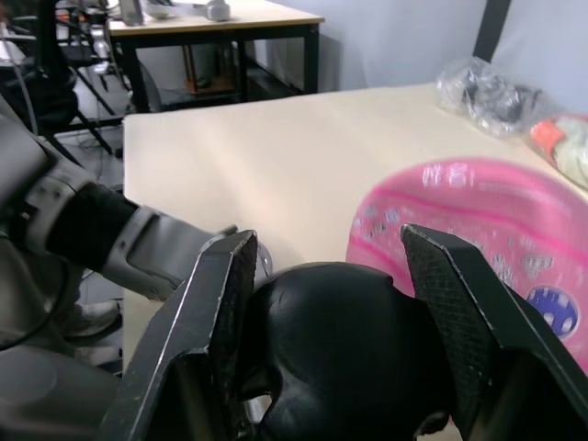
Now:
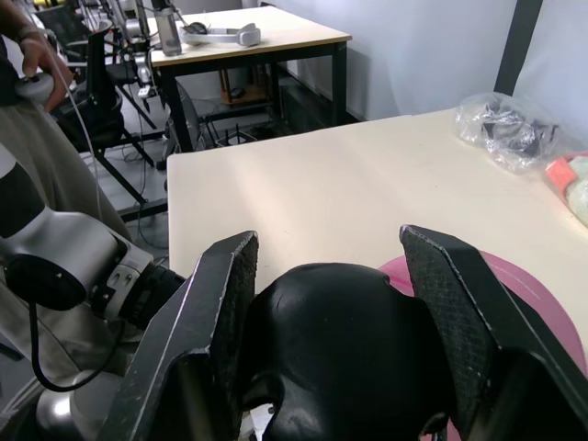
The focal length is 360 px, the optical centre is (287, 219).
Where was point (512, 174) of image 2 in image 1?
[496, 139]
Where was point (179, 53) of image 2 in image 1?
[141, 24]
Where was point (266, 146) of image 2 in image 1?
[237, 110]
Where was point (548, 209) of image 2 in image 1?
[537, 169]
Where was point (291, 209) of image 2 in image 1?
[266, 167]
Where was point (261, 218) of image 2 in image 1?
[232, 175]
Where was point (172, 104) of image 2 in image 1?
[132, 79]
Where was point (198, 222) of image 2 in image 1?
[160, 179]
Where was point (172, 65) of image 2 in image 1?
[133, 35]
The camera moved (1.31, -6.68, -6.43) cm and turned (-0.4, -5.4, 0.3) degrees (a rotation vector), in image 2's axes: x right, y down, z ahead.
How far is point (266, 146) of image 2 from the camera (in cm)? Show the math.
Match in image 1: (237, 110)
Lens distortion: small
Corrected for the turn = (237, 110) rotated by (0.4, 5.4, -0.3) degrees = (271, 108)
Shift in y = 108 − 146 = -38 px
Pixels from centre = 108 − 219 = -111 px
Depth = (focal length × move down − pixels from centre × move ahead) ÷ shift = (360 × (-6.68) − (-111) × (-6.43)) ÷ (-38) = (-2404.8 − 713.73) ÷ (-38) = -3118.53 ÷ (-38) = 82.1 cm
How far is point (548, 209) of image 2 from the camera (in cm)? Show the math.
Match in image 1: (537, 169)
Lens distortion: too large to triangulate
Estimated depth ≈ 57.2 cm
